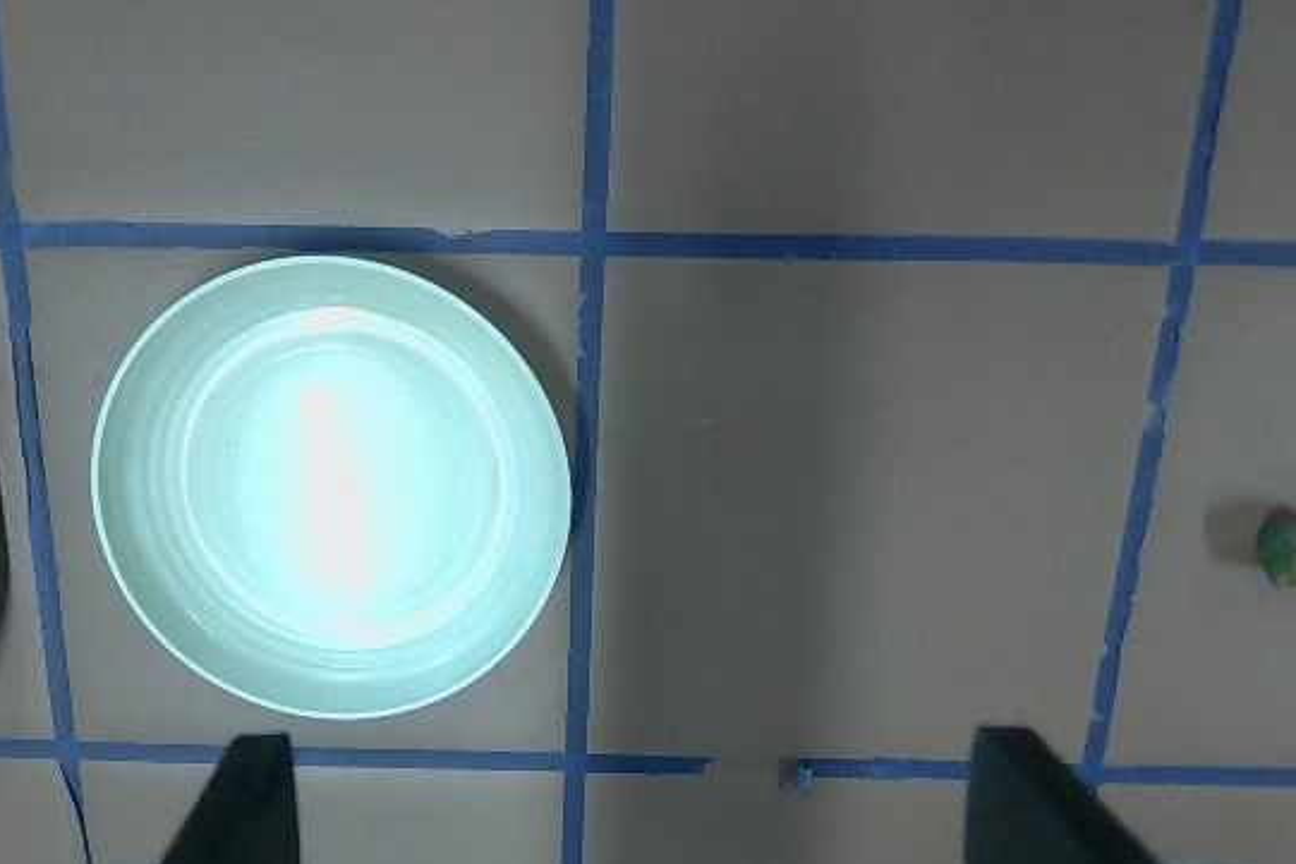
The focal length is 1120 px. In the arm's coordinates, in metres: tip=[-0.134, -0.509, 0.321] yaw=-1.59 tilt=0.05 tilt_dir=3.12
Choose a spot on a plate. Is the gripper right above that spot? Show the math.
Plate: at (334, 489)
Going straight down, the gripper lands at: (593, 388)
Offset right in the picture: about -0.110 m
Offset up in the picture: about -0.041 m
Picture right, in the arm's axes = (cos(yaw), sin(yaw)) = (cos(-1.59), sin(-1.59)) = (-0.019, -1.000)
Picture up, in the arm's axes = (-sin(yaw), cos(yaw)) = (1.000, -0.019)
Move = offset right * picture right + offset up * picture up = -0.110 * (-0.019, -1.000) + (-0.041) * (1.000, -0.019) = (-0.039, 0.111) m
Target = tip + move = (-0.134, -0.509) + (-0.039, 0.111) = (-0.173, -0.398) m
Distance to move = sqrt((-0.039)^2 + 0.111^2) = 0.118 m
Lined up (within 0.02 m)? 0.118 >= 0.02, so no
